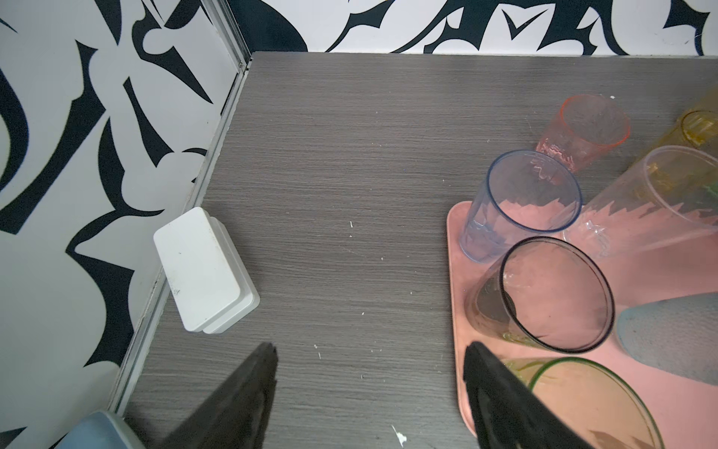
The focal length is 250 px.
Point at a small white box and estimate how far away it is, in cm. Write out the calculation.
Location: (215, 295)
Endpoints: (177, 218), (229, 326)
Span in the image = √((229 − 177)² + (326 − 218)²) = 120 px
True span ≈ 14.8 cm
Distance from the camera = focal length × true span ÷ span in the image = 250 × 14.8 ÷ 120 = 30.8 cm
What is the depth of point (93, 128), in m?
0.31
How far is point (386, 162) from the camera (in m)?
0.42
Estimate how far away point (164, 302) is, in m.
0.35
